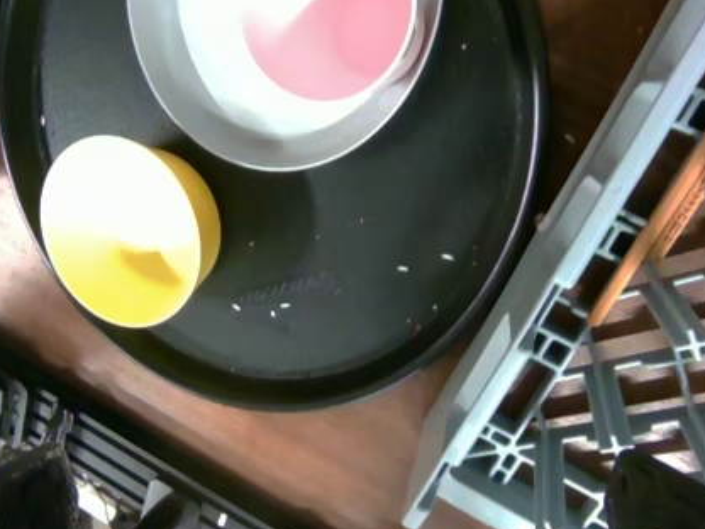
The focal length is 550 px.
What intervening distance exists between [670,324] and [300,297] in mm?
212

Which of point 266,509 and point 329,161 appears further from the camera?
point 266,509

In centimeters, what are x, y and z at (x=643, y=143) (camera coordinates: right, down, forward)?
(10.0, -4.2, 19.3)

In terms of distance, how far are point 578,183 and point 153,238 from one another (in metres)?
0.276

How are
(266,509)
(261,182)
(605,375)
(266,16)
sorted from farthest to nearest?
(266,509)
(261,182)
(266,16)
(605,375)

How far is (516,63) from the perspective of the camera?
286 mm

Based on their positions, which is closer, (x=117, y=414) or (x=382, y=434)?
(x=382, y=434)

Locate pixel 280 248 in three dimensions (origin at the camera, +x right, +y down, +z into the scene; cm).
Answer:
(-4.7, -1.0, 35.8)

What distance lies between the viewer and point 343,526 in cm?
40.5

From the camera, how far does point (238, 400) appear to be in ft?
1.251

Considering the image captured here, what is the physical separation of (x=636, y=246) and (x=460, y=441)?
12.8 cm

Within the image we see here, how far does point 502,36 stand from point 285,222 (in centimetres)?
16.4

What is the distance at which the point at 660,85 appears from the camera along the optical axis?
0.208m

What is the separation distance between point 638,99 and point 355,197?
0.525 ft

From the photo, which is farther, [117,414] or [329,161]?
[117,414]

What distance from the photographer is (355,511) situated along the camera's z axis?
1.304 ft

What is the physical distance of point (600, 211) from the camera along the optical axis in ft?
0.663

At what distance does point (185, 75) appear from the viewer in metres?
0.340

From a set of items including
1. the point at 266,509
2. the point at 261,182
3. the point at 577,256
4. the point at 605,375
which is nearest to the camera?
the point at 577,256

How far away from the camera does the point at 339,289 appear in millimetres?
352

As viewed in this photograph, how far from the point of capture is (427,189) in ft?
1.048

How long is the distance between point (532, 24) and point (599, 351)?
0.174m

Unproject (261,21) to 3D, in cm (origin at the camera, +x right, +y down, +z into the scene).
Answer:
(-5.3, -14.3, 32.3)
